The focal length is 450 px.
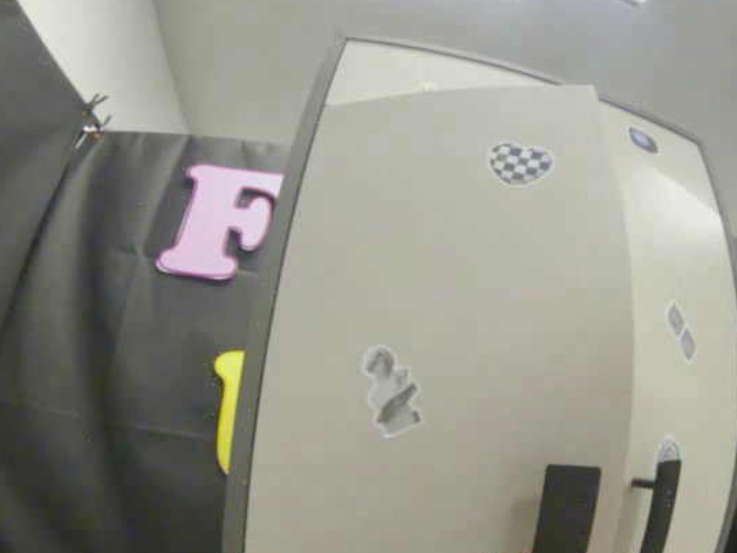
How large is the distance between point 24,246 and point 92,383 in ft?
1.448

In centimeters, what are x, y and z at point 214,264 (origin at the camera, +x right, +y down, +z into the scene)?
(-36.3, -4.2, 99.7)

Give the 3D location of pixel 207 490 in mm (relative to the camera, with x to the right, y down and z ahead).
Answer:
(-338, 489, 759)

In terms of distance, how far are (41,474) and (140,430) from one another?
26.9 cm

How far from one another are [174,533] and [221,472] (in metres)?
0.189

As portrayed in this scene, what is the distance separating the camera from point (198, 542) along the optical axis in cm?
69.7

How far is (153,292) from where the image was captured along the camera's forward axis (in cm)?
92.0

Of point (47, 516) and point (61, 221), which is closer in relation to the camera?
point (47, 516)

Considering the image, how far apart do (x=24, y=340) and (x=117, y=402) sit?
290 millimetres

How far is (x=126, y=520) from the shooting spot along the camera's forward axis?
66.9 cm

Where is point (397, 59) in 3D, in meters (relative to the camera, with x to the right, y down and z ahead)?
(0.036, -0.322, 0.503)

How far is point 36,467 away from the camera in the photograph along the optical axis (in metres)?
0.644

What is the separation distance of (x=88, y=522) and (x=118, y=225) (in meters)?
0.787

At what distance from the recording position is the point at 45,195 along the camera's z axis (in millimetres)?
918

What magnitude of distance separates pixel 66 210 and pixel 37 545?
36.14 inches

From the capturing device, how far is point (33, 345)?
0.763 metres

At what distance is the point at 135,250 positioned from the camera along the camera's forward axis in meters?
0.951

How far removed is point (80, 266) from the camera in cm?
88.7

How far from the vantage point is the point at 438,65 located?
0.511 meters

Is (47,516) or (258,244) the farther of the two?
(258,244)
